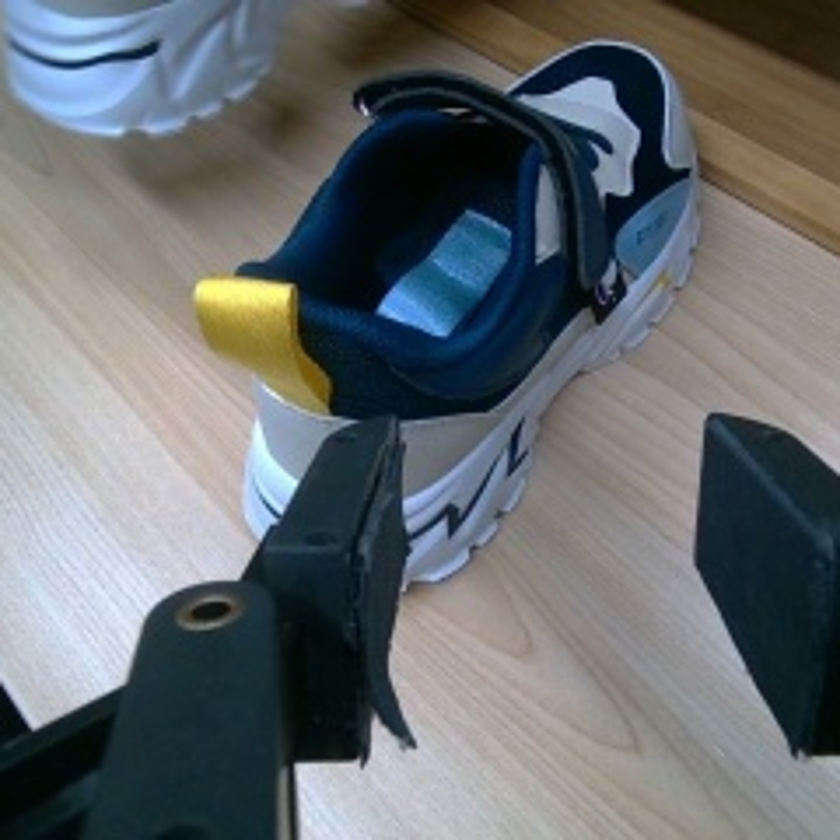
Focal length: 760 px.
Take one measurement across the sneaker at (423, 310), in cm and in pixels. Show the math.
True span ≈ 21.3 cm
Edges: (253, 529), (629, 46)
Span in the image = √((629 − 253)² + (529 − 46)²) = 612 px
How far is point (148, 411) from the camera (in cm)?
27.5
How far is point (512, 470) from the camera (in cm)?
24.0
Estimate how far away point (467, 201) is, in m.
0.235
